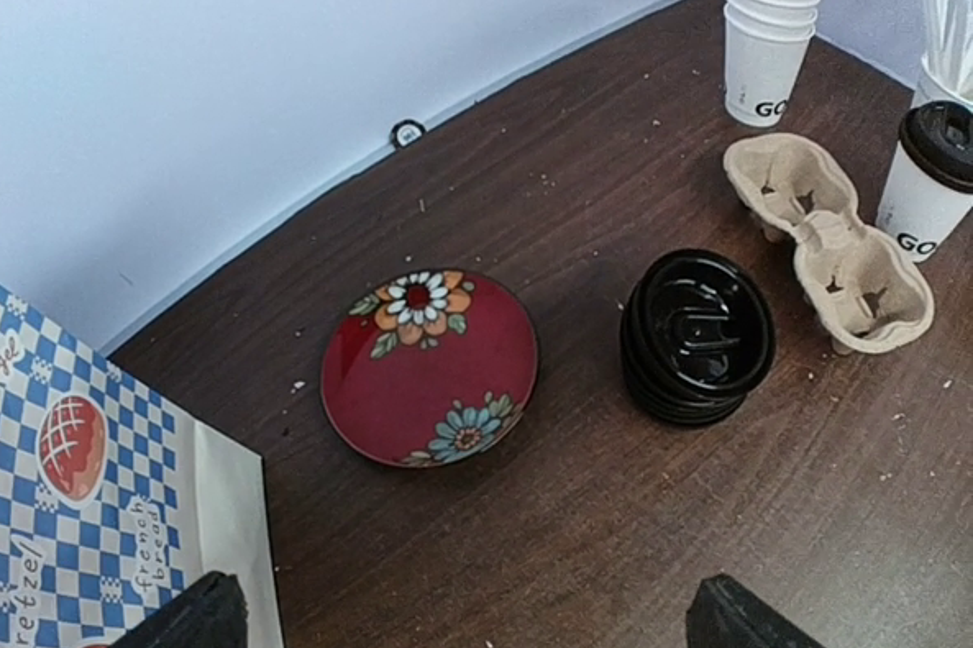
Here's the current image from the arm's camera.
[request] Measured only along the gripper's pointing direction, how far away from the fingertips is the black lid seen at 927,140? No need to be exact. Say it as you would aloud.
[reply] twenty-six centimetres
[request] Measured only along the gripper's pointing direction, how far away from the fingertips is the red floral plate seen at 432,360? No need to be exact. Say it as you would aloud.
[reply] twenty-nine centimetres
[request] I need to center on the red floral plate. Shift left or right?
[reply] left
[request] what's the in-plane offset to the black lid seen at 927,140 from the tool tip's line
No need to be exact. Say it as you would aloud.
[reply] right thirty-three centimetres, up nine centimetres
